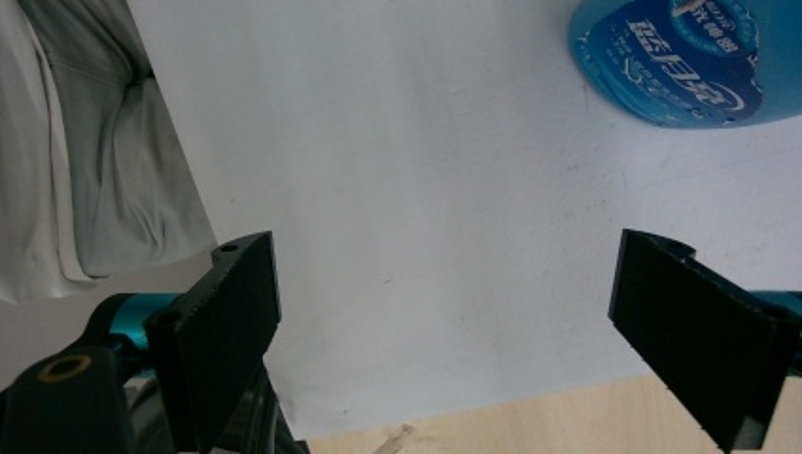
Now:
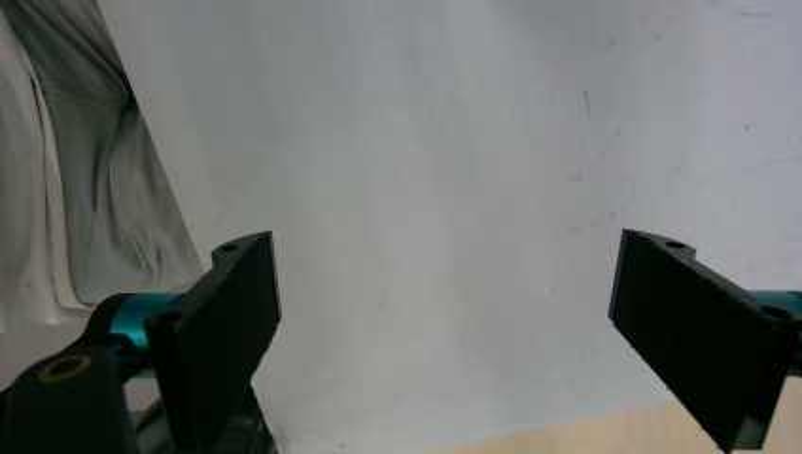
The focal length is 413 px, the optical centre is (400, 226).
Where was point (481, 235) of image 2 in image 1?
[482, 218]
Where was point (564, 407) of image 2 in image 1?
[552, 379]
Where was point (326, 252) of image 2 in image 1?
[335, 230]
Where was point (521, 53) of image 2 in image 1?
[526, 47]
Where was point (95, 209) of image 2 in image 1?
[100, 183]
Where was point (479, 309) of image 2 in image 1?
[477, 287]
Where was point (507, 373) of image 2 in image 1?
[501, 347]
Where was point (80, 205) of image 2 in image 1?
[86, 179]
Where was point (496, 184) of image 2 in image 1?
[498, 170]
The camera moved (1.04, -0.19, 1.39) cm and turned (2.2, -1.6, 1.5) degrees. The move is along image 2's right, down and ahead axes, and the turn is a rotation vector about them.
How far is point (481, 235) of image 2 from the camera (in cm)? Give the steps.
Same point in image 1: (482, 218)
Lens distortion: small
Corrected for the turn = (482, 218) rotated by (-2.2, 1.6, -1.5) degrees = (494, 232)
Shift in x = 494 - 481 = 13 px
Pixels from centre = 494 - 400 = 94 px
Depth = (focal length * move right - pixels from centre * move ahead) / shift = (413 * 1.04 - 94 * 1.39) / 13 = (429.52 - 130.66) / 13 = 298.86 / 13 = 23.0 cm
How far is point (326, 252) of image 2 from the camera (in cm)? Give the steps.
Same point in image 1: (335, 230)
Lens distortion: small
Corrected for the turn = (335, 230) rotated by (-2.2, 1.6, -1.5) degrees = (347, 247)
Shift in x = 347 - 326 = 21 px
Pixels from centre = 347 - 400 = -53 px
Depth = (focal length * move right - pixels from centre * move ahead) / shift = (413 * 1.04 - (-53) * 1.39) / 21 = (429.52 - (-73.67)) / 21 = 503.19 / 21 = 24.0 cm
